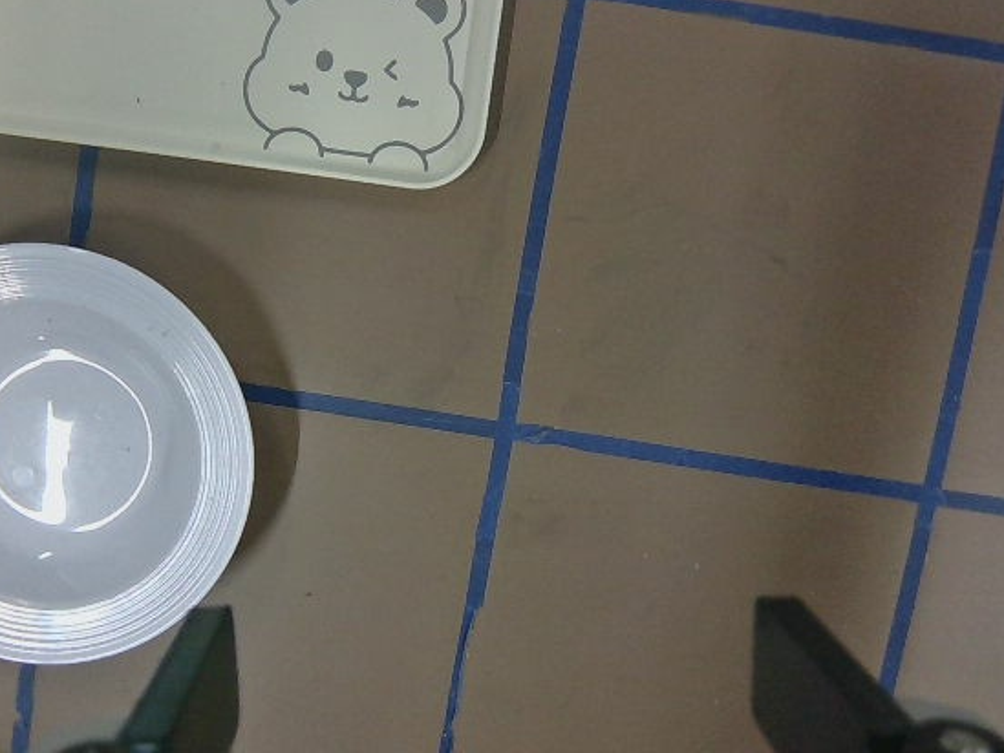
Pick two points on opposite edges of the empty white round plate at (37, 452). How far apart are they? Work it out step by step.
Physical span ≈ 22.7 cm
Edge pixels: (45, 243), (45, 664)
Span in the image = 664 - 243 = 421 px
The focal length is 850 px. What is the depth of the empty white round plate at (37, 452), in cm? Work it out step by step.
Depth = focal length * physical span / span in the image = 850 * 22.7 / 421 = 45.8 cm
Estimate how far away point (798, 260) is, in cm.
45.6
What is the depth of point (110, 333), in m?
0.44
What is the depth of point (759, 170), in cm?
45.1
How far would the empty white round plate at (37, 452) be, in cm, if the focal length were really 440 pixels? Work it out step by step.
Depth = focal length * physical span / span in the image = 440 * 22.7 / 421 = 23.7 cm
